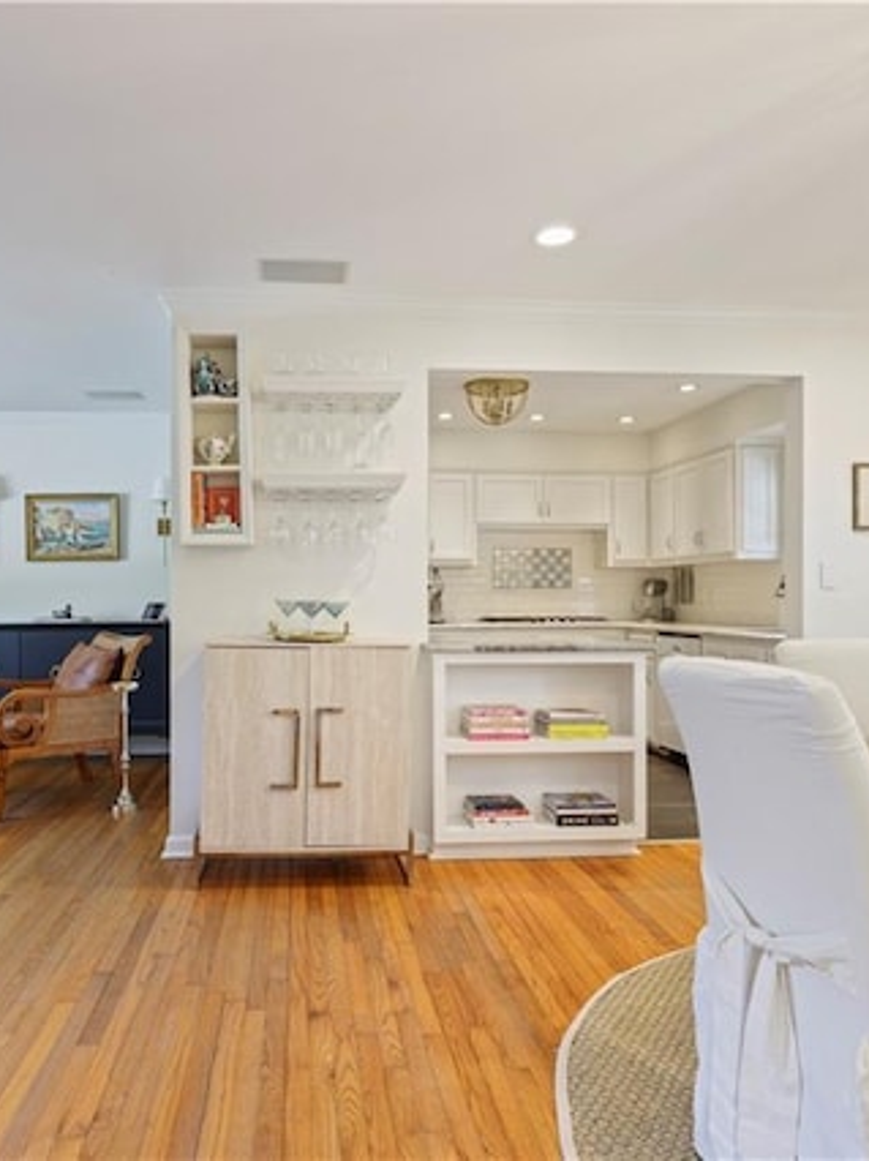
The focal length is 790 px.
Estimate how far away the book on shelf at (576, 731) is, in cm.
345.1
